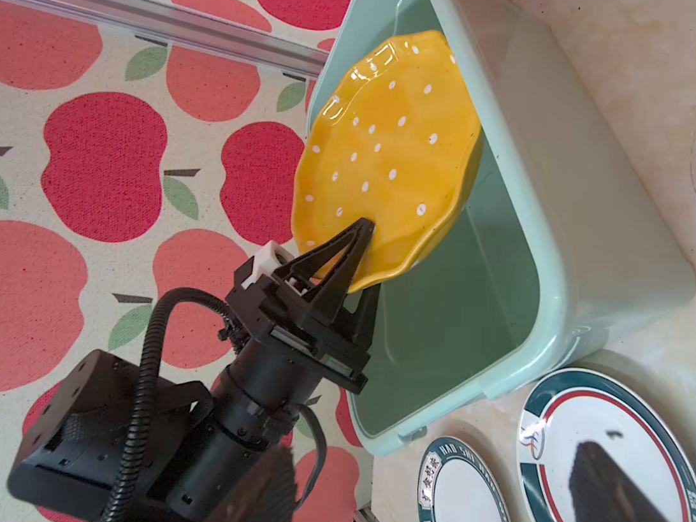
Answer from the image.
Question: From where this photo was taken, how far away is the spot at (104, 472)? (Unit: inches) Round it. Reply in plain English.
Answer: I'd estimate 11in.

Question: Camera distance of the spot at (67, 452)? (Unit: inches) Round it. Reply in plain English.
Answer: Maybe 10in.

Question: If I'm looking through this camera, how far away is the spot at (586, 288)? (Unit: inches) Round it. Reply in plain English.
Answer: It's about 8in away.

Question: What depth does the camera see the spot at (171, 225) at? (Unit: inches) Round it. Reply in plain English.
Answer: Around 26in.

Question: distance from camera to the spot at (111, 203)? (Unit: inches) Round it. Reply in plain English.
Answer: Its depth is about 25in.

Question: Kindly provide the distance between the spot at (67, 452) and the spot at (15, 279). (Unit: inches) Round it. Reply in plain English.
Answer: Close to 17in.

